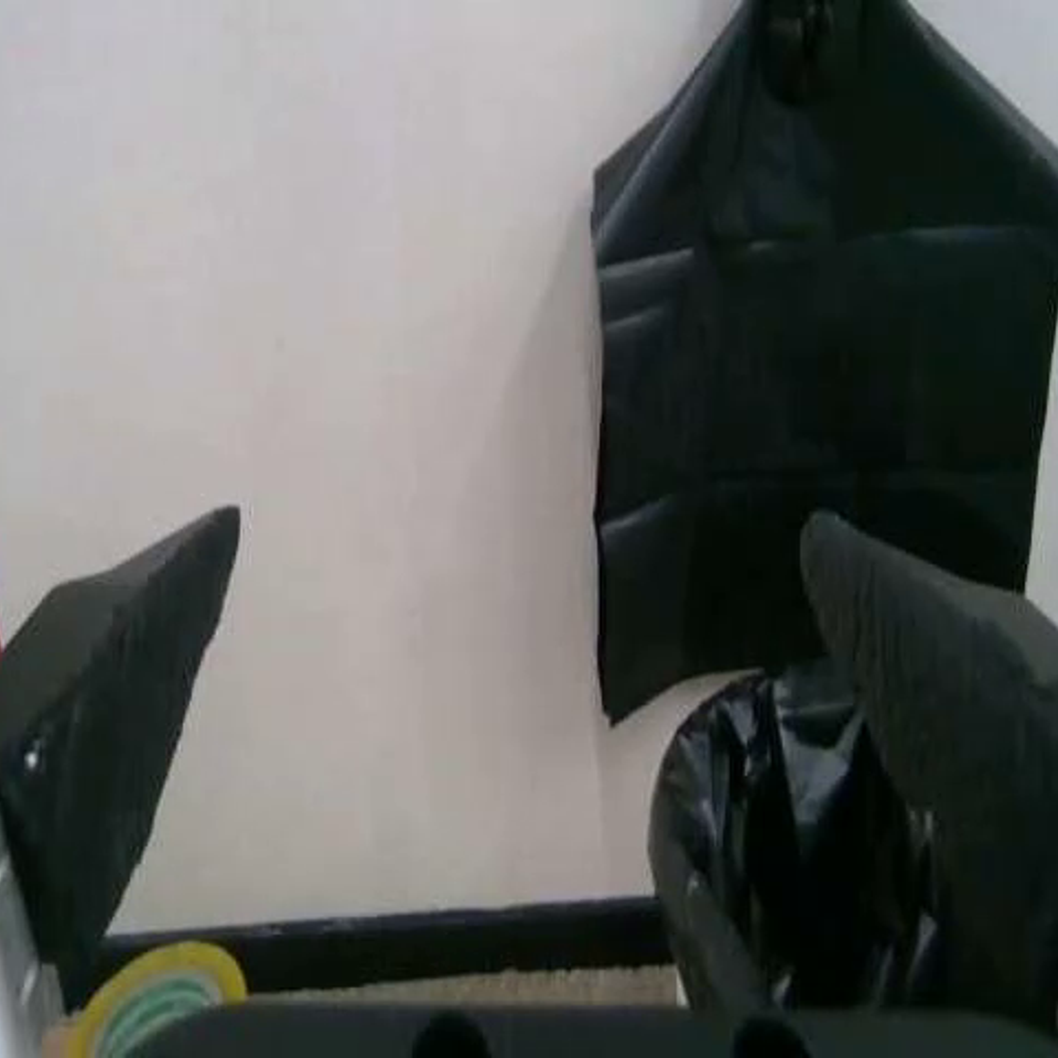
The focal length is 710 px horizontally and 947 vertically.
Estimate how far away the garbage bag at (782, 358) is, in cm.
46.2
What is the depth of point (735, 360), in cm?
46.7
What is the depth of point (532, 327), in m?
0.502
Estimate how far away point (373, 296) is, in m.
0.500
